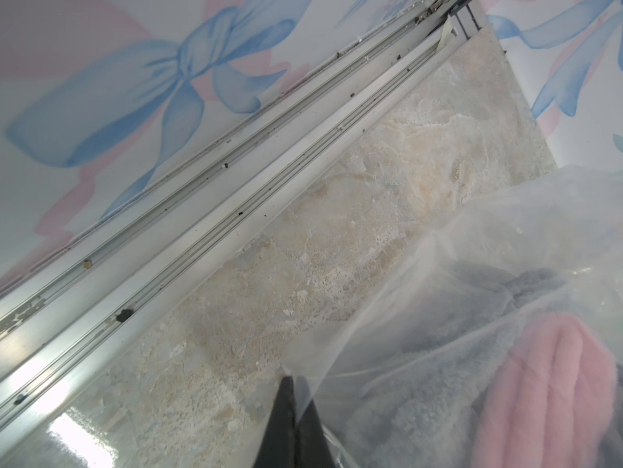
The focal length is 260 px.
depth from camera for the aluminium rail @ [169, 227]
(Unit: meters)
approx. 0.181 m

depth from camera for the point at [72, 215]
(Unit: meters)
approx. 0.135 m

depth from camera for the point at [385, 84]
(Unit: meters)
approx. 0.257 m

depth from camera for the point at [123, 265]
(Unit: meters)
approx. 0.166 m

